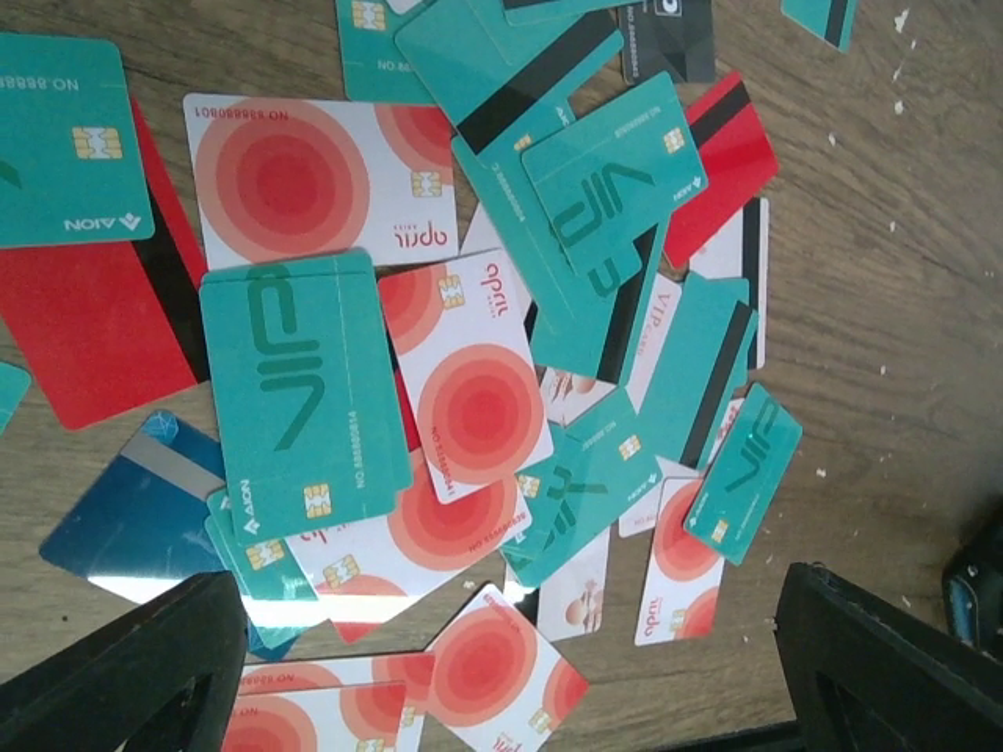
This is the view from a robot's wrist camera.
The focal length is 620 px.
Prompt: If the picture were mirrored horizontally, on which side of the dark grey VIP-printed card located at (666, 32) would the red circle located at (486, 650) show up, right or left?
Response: right

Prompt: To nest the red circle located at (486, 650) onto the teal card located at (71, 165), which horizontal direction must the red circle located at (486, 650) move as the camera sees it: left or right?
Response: left

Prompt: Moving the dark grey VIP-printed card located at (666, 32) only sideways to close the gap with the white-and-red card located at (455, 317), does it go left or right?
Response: left

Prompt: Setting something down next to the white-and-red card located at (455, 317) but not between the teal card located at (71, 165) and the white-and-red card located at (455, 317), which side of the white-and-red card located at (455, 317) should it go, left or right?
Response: right

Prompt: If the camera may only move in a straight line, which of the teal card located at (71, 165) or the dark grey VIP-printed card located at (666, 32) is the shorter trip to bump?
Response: the teal card

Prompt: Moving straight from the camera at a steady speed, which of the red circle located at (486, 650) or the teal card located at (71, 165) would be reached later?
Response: the red circle

